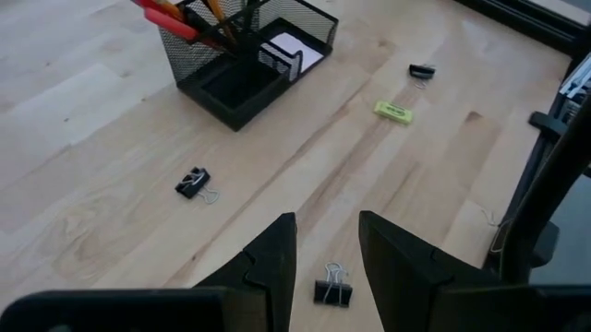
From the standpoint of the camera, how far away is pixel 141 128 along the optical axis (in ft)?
1.141

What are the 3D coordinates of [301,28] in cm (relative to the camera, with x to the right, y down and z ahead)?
(0.5, -21.4, 45.1)

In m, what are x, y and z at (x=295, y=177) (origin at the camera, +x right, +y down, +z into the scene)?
(-0.002, 0.009, 0.337)

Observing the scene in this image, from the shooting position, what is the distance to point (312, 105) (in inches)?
15.47

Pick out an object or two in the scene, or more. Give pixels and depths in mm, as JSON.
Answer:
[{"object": "binder clip", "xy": [333, 288], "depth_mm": 274}]

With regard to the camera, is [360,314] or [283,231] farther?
[360,314]

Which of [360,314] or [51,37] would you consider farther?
[51,37]

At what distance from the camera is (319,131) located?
0.373 metres

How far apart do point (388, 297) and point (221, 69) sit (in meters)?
0.363

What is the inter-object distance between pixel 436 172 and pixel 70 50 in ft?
1.644

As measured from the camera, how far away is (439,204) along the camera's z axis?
338 millimetres

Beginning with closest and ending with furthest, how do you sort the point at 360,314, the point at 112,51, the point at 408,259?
the point at 408,259 < the point at 360,314 < the point at 112,51

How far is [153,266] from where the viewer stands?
274 mm

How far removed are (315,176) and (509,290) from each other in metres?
0.300

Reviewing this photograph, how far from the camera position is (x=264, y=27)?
447 millimetres

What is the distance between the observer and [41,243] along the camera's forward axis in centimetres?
27.3

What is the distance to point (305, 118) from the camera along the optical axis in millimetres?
381

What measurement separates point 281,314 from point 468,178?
14.11 inches
